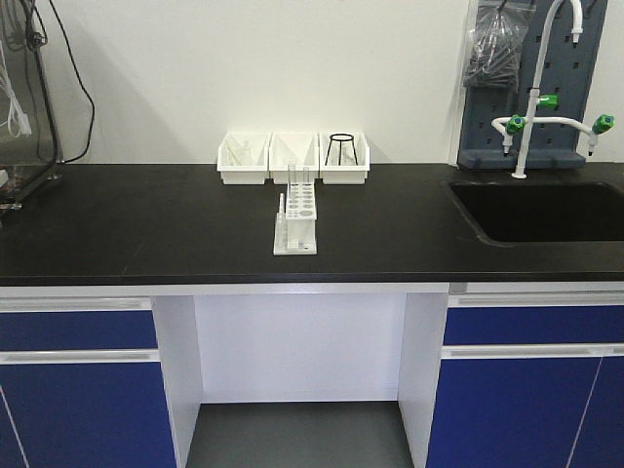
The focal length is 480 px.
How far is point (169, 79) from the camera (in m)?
1.584
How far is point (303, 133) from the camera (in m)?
1.636
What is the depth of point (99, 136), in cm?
167.8
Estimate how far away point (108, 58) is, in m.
1.552
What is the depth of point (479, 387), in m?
1.195
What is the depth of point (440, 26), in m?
1.514
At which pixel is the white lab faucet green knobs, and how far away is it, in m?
(602, 124), 1.289 m
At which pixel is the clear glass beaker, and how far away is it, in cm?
(238, 152), 162.3 cm
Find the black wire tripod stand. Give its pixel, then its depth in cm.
(340, 140), 163.3 cm
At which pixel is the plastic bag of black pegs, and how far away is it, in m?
(498, 27), 1.494 m
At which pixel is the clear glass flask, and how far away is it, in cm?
(341, 152), 157.0 cm
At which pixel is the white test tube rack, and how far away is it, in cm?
(295, 223), 109.7 cm
